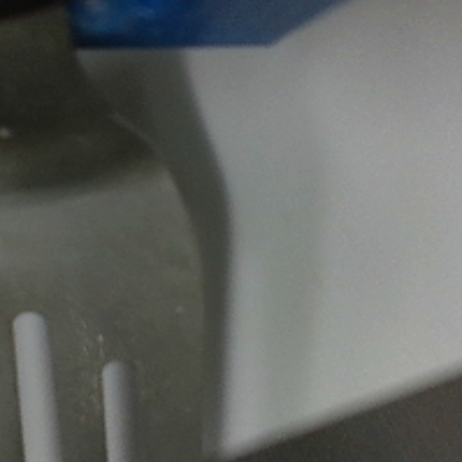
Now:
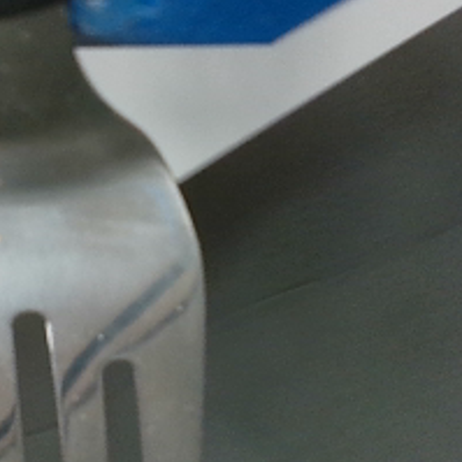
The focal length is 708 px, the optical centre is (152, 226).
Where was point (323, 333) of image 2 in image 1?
out of view
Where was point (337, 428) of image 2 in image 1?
out of view
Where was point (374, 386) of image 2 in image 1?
out of view
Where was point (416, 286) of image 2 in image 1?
out of view
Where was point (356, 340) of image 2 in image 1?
out of view
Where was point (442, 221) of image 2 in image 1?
out of view
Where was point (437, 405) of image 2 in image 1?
out of view
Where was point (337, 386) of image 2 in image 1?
out of view
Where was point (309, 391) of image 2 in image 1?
out of view
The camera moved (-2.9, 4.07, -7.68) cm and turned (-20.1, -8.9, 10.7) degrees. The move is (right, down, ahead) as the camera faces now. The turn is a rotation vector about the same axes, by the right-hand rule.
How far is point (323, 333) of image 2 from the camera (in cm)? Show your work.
Same point in image 1: out of view, so can't triangulate
Depth: about 34.3 cm
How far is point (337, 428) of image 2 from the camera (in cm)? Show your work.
Same point in image 1: out of view, so can't triangulate
Depth: about 32.2 cm
